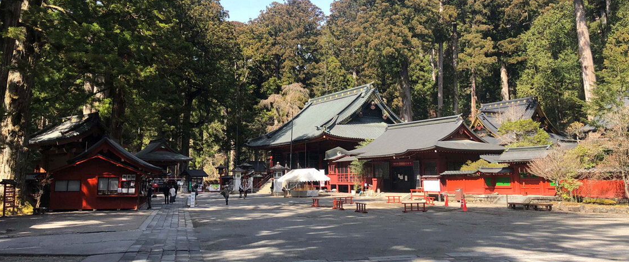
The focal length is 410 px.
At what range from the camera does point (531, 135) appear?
34.5 metres

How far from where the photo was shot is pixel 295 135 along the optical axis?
45.2 metres

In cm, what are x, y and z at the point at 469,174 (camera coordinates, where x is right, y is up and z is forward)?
(1048, -297, 2794)

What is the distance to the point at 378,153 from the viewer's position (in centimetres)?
3414

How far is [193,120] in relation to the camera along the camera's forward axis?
55972 millimetres

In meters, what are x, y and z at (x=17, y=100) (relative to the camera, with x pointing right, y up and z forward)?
(-12.68, 1.30, 17.46)

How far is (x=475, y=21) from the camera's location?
55.5m

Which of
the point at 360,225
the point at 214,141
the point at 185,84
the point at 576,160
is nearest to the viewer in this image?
the point at 360,225

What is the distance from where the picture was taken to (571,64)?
1870 inches

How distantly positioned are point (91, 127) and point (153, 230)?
41.9ft

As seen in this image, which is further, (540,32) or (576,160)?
(540,32)

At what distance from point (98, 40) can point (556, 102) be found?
1889 inches

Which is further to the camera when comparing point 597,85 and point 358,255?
point 597,85

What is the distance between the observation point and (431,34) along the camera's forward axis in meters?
54.0

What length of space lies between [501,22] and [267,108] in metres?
34.6

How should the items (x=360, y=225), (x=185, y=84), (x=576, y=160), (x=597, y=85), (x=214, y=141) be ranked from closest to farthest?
(x=360, y=225) → (x=576, y=160) → (x=597, y=85) → (x=185, y=84) → (x=214, y=141)

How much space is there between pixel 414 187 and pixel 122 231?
86.5 ft

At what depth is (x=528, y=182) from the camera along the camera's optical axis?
2551 cm

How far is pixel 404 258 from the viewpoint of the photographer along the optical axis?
28.1ft

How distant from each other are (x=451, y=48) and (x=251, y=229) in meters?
53.5

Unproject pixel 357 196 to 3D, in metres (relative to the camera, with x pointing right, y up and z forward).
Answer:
(3.51, -5.36, 33.90)

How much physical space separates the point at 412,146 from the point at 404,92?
25.7 m

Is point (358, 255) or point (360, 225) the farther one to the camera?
point (360, 225)
